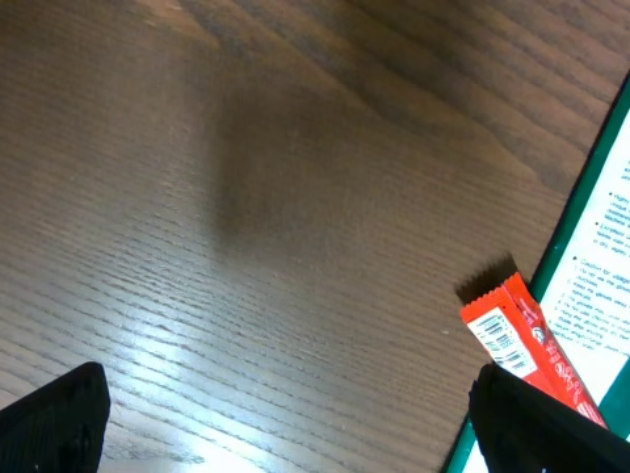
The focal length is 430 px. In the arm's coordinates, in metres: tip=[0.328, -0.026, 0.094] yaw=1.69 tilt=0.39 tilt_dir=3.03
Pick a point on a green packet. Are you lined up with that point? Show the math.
Green packet: at (617, 284)
Where the gripper would land: (264, 293)
Offset right in the image ≈ 0.163 m
Offset up in the image ≈ 0.006 m
Image right, in the arm's axes = (cos(yaw), sin(yaw)) = (cos(1.69), sin(1.69)) = (-0.119, 0.993)
Image up, in the arm's axes = (-sin(yaw), cos(yaw)) = (-0.993, -0.119)
Move = offset right × image right + offset up × image up = 0.163 × (-0.119, 0.993) + 0.006 × (-0.993, -0.119) = (-0.025, 0.161) m
New position = tip + move = (0.328, -0.026) + (-0.025, 0.161) = (0.303, 0.135) m
Length of the move = √((-0.025)² + 0.161²) = 0.163 m
Lined up (within 0.02 m)? 0.163 ≥ 0.02, so no
